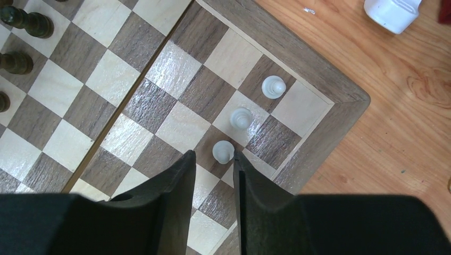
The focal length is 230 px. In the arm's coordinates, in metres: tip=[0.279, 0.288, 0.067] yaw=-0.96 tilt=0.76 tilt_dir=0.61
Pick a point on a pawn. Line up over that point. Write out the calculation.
Pawn: at (273, 87)
Where the gripper would land: (215, 151)
Gap right in the picture ≈ 0.039 m
Gap up in the picture ≈ 0.046 m
Picture right, in the arm's axes = (cos(yaw), sin(yaw)) = (cos(-0.96), sin(-0.96)) = (0.574, -0.819)
Picture up, in the arm's axes = (-sin(yaw), cos(yaw)) = (0.819, 0.574)
Move = gap right * picture right + gap up * picture up = 0.039 * (0.574, -0.819) + 0.046 * (0.819, 0.574) = (0.060, -0.006) m
Goal = tip + move = (0.279, 0.288) + (0.060, -0.006) = (0.339, 0.282) m
Length of the move = sqrt(0.060^2 + (-0.006)^2) = 0.060 m
Lined up already (within 0.02 m)? 0.060 >= 0.02, so no
